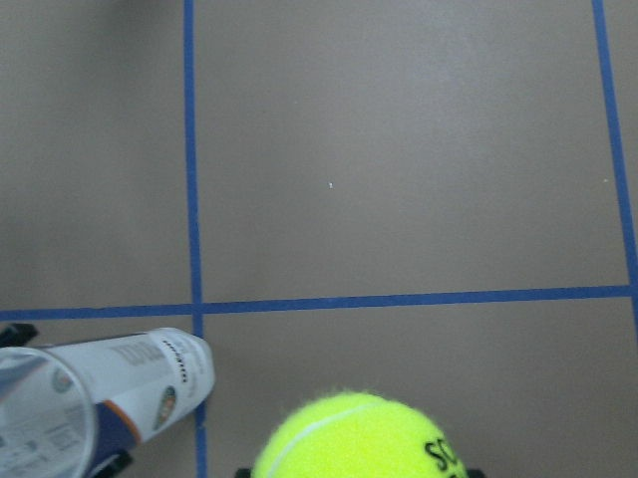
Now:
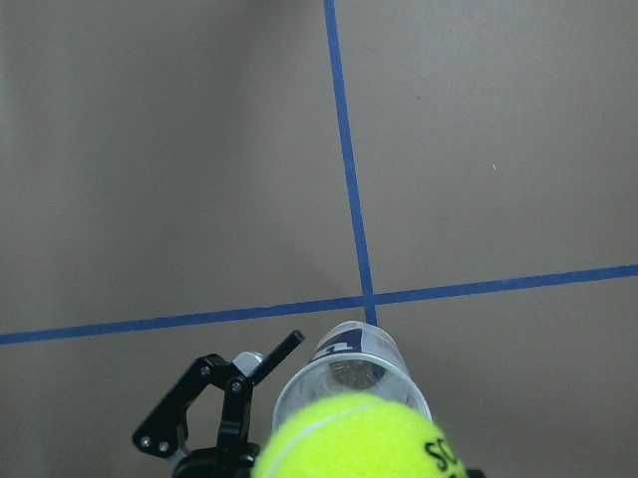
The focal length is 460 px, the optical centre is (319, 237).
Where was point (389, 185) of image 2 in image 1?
[228, 195]
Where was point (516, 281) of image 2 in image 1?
[342, 300]
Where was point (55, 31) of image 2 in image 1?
out of view
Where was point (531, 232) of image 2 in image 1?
[361, 252]
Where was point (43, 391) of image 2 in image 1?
out of view
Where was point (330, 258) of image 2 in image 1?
[163, 264]
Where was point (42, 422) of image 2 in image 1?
out of view
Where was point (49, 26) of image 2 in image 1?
out of view
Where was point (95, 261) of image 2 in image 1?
out of view
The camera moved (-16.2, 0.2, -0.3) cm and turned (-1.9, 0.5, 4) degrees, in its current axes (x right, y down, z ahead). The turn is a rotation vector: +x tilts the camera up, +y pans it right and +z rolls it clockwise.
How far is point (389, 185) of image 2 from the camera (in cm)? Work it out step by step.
Match in image 1: (228, 195)
Lens distortion: small
Without the rotation = (228, 195) rotated by (1.9, -0.5, -4) degrees = (220, 186)
Parallax in x = 220 - 389 = -169 px
Pixels from centre = 220 - 319 = -99 px
Depth = (focal length * move right - pixels from centre * move ahead) / parallax = (460 * (-16.2) - (-99) * (-0.3)) / (-169) = (-7452 - 29.7) / (-169) = -7481.7 / (-169) = 44.3 cm
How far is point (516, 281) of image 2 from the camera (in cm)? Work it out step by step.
Match in image 1: (342, 300)
Lens distortion: small
Without the rotation = (342, 300) rotated by (1.9, -0.5, -4) degrees = (342, 283)
Parallax in x = 342 - 516 = -174 px
Pixels from centre = 342 - 319 = 23 px
Depth = (focal length * move right - pixels from centre * move ahead) / parallax = (460 * (-16.2) - 23 * (-0.3)) / (-174) = (-7452 - (-6.9)) / (-174) = -7445.1 / (-174) = 42.8 cm
